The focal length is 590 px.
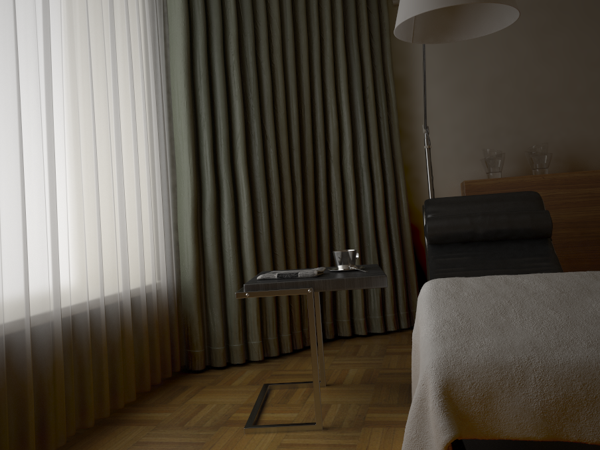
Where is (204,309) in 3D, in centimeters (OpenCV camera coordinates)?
(-50, 44, 310)

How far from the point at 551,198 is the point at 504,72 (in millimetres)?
972

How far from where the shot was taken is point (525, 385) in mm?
1432

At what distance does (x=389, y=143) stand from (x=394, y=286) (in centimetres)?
90

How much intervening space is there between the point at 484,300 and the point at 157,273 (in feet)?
5.36

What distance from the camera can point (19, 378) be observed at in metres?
1.85

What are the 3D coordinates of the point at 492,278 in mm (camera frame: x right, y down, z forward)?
(606, 167, 1866)

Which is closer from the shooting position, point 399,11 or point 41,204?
point 41,204

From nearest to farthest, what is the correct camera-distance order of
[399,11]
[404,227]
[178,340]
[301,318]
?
[399,11] → [178,340] → [301,318] → [404,227]

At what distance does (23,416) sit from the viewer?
1.85 m

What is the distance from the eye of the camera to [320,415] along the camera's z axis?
2102 mm

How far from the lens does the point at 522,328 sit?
1.56 m

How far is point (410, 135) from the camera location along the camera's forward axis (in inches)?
156

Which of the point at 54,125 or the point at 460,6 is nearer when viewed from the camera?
the point at 54,125

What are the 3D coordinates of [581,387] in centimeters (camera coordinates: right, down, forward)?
(66, 38, 140)

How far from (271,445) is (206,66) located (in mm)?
1909

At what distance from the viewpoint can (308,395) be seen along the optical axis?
2.52 m

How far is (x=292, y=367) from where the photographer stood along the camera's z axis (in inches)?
118

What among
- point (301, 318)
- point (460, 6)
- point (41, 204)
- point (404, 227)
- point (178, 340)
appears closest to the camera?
point (41, 204)

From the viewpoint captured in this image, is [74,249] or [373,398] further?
[373,398]

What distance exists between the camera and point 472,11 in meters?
2.27

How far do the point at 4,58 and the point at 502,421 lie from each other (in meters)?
1.79

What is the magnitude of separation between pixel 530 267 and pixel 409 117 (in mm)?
1668
